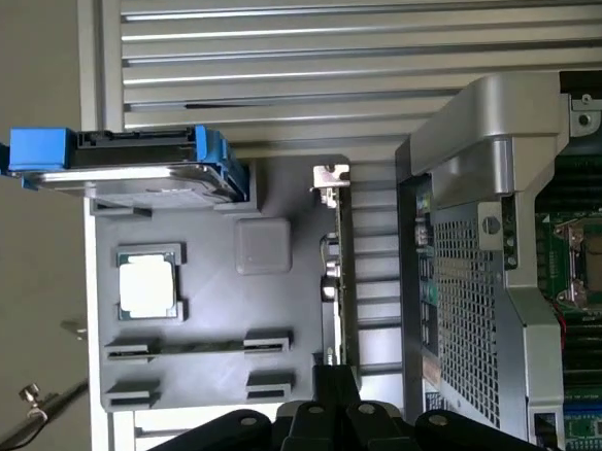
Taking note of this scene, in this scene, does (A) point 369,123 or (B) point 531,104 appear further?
(A) point 369,123

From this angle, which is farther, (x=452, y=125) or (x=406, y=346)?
(x=406, y=346)

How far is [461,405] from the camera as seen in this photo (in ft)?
0.837

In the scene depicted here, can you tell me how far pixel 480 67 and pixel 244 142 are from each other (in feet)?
0.730

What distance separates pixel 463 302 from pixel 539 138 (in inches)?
4.26

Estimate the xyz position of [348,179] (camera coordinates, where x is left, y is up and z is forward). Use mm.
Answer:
(-26, 25, 222)

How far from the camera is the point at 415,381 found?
13.08 inches

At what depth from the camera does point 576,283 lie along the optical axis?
1.088ft

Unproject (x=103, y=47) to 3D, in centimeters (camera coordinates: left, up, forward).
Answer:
(17.5, 15.8, 35.6)

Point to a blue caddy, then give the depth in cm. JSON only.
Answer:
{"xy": [127, 164], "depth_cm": 19.4}

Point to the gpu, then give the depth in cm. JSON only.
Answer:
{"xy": [333, 274], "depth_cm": 26.9}

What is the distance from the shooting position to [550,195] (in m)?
0.337

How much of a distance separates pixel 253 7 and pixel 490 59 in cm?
21.8

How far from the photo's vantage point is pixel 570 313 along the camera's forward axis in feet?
1.092

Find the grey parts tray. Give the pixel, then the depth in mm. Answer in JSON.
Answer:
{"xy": [214, 319], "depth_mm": 339}

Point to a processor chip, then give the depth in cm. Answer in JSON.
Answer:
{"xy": [146, 282], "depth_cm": 32.6}

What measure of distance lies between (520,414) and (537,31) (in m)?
0.341

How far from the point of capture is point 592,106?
7.45 inches

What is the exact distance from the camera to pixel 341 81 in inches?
14.16

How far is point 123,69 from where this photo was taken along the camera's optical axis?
35.6 centimetres

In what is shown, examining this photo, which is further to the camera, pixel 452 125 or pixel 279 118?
pixel 279 118
